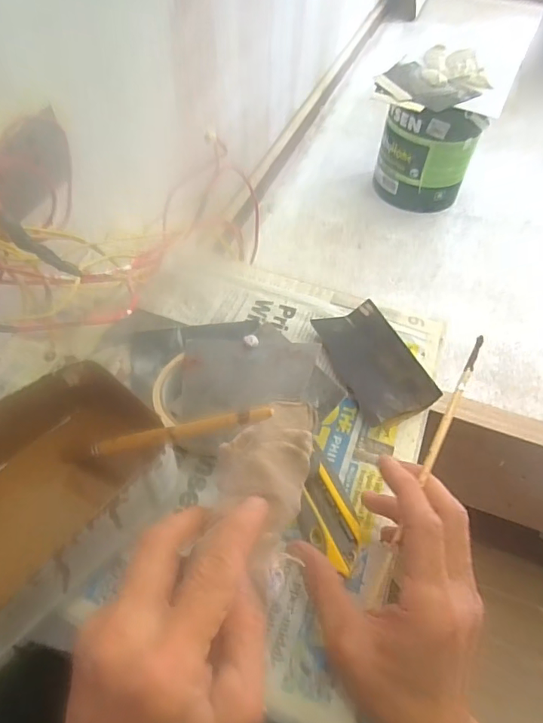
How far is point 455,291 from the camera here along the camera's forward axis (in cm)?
81.7

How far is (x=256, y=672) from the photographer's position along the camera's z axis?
0.217m

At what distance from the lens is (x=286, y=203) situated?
95.5 cm

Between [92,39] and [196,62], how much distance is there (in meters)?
0.217

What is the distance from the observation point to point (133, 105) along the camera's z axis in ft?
1.698

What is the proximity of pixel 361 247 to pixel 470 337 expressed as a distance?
259 mm

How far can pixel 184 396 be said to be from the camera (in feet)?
1.258

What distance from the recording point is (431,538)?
10.28 inches

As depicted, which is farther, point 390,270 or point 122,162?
point 390,270

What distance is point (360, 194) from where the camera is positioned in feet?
3.264

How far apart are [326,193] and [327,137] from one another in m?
0.224

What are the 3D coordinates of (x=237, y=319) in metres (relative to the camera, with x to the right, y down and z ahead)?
(-0.033, -0.040, 0.472)

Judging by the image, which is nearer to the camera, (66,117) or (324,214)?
(66,117)

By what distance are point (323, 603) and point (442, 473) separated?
0.457 meters

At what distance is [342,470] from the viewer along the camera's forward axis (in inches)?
14.96

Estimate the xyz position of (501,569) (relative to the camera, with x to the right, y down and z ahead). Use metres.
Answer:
(0.406, 0.369, 0.875)

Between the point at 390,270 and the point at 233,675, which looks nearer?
the point at 233,675

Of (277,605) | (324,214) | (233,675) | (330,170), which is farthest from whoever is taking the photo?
(330,170)

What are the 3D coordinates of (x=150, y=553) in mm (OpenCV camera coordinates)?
(-56, 89, 228)

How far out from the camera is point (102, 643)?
0.653 feet

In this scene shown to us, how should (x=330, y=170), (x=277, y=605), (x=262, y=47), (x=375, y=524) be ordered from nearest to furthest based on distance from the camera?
(x=277, y=605)
(x=375, y=524)
(x=262, y=47)
(x=330, y=170)

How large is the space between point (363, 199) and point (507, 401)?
50.2cm
